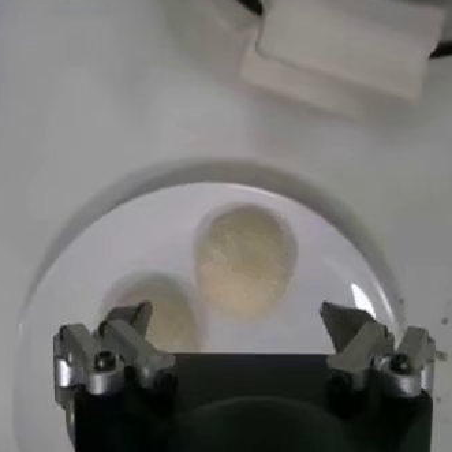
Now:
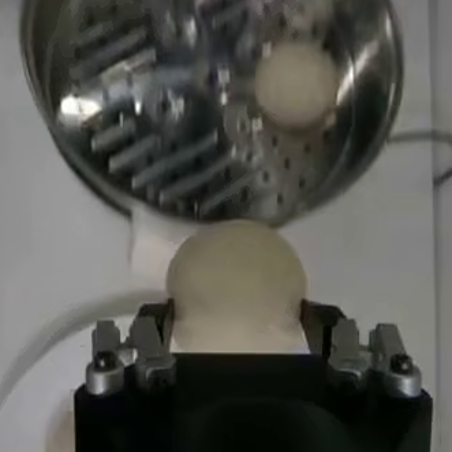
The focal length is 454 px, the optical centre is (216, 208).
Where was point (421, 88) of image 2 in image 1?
out of view
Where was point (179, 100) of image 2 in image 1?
out of view
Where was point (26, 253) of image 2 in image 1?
[93, 89]
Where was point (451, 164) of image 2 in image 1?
out of view
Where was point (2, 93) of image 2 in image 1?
out of view
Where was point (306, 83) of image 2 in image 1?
out of view
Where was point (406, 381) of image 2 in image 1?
on the gripper
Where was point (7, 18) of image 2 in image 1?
out of view
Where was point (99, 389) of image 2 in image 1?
on the gripper
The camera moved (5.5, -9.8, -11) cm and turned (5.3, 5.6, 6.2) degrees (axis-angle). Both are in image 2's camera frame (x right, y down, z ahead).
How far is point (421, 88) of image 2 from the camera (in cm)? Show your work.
Same point in image 1: out of view, so can't triangulate
Depth by eye ≈ 60.3 cm
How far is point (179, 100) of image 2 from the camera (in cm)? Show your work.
Same point in image 1: out of view, so can't triangulate
Depth by eye ≈ 40.5 cm
